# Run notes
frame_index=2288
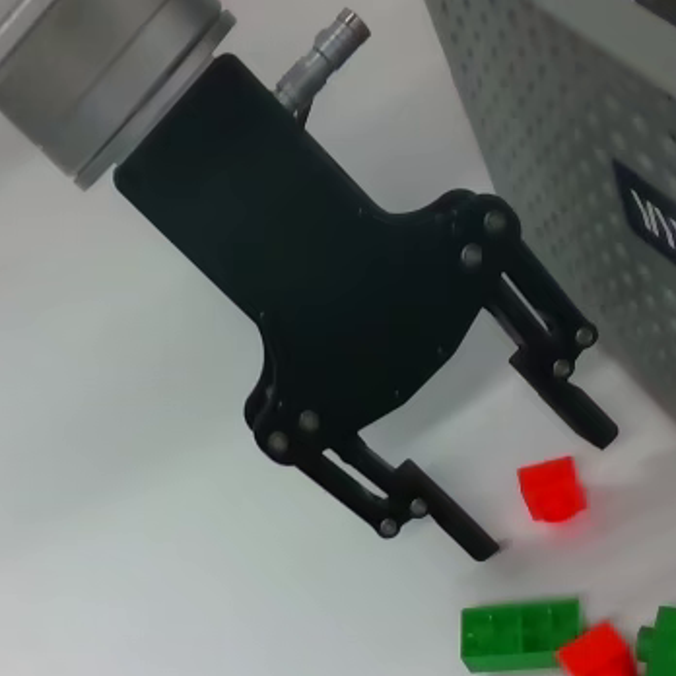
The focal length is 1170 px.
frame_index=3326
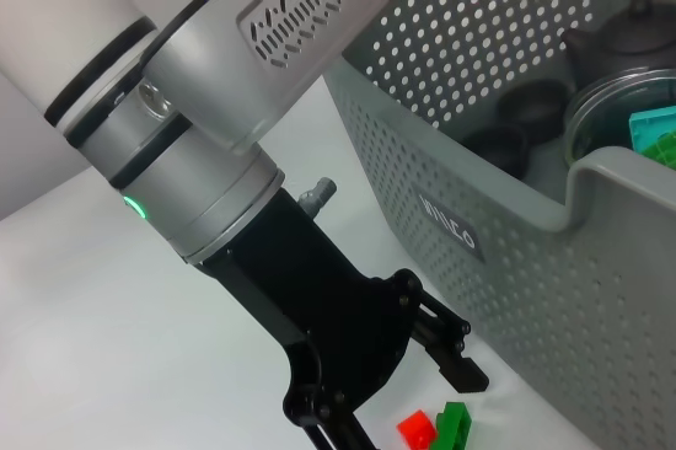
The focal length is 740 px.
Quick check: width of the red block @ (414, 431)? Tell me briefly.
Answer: My estimate is 1.7 cm.
